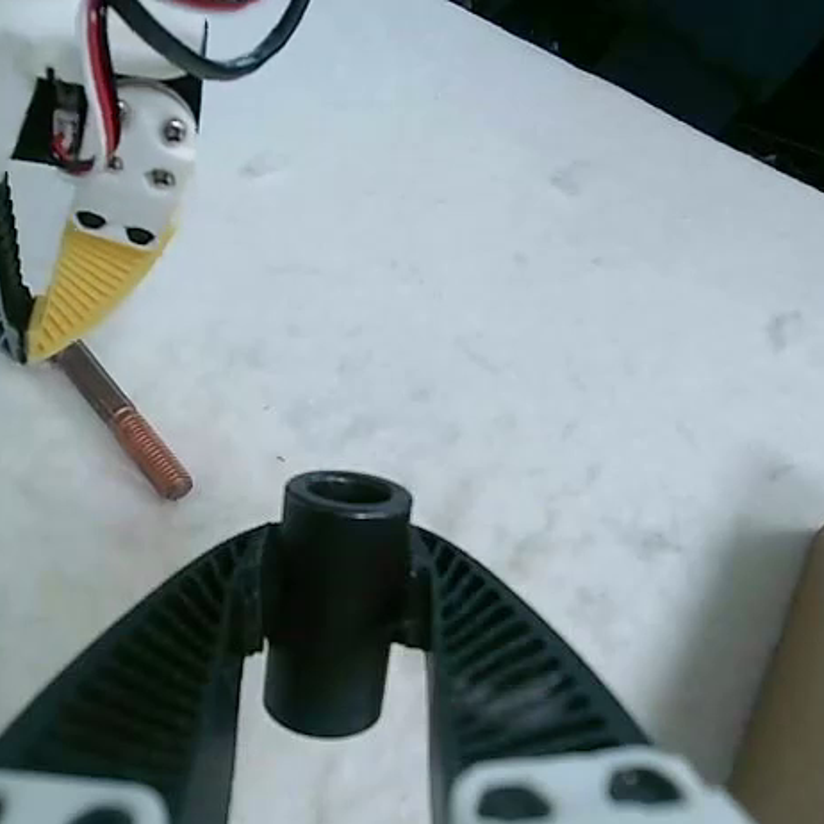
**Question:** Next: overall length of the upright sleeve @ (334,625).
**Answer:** About 4.2 cm, I think.

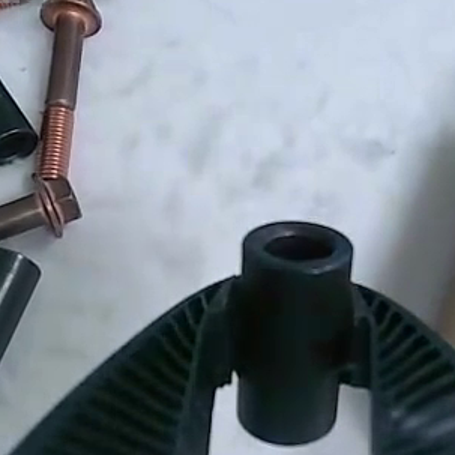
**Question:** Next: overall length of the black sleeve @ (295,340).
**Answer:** About 4.0 cm, I think.

